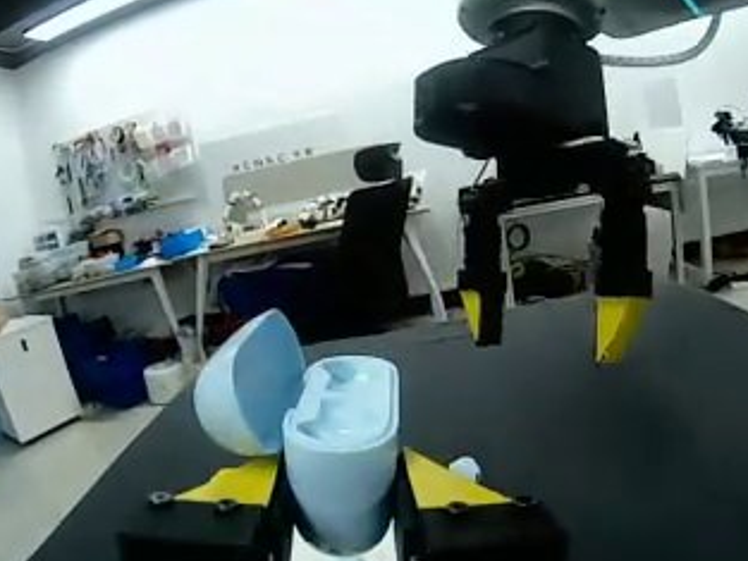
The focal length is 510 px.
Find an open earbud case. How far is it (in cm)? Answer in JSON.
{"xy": [338, 438], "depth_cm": 9.8}
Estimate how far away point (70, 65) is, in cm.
313.7
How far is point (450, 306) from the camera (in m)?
3.179
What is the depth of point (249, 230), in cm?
302.7
